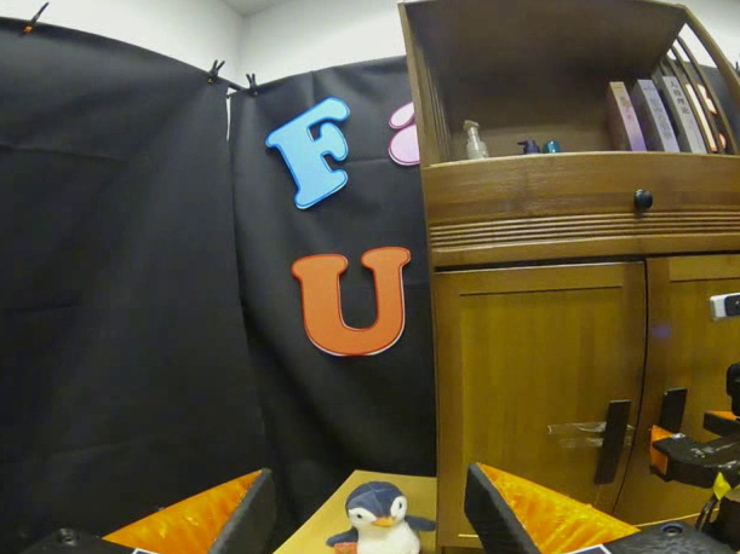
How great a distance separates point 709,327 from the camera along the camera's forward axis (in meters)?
0.369

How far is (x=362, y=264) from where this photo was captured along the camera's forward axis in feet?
3.263

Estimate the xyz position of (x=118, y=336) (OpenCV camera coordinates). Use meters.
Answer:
(-0.533, 0.134, 0.687)

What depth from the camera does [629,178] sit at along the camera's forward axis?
0.407m

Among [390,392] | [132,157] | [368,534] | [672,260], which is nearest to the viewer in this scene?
[672,260]

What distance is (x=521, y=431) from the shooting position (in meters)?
0.459

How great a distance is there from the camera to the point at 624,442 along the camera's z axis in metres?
0.398

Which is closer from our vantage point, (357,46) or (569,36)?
(569,36)

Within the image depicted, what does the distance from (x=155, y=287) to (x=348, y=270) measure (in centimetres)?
48.3

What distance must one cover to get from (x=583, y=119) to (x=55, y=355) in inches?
50.42

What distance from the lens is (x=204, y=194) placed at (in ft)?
3.059

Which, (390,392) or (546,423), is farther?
(390,392)

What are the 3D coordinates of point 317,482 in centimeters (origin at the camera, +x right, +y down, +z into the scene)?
(-16.3, 71.0, 102.7)

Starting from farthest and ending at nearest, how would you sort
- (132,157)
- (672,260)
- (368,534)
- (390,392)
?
(390,392)
(132,157)
(368,534)
(672,260)

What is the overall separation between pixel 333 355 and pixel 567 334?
68.2 cm

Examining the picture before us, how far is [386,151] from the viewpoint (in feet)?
3.239

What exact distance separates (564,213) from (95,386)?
89.0 centimetres

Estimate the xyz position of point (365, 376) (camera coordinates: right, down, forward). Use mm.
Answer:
(-13, 297, 986)

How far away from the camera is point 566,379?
439 millimetres

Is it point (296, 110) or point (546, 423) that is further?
point (296, 110)

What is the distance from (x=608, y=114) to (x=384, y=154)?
22.97 inches

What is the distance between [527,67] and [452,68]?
0.176 metres

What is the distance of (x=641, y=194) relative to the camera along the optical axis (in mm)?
387
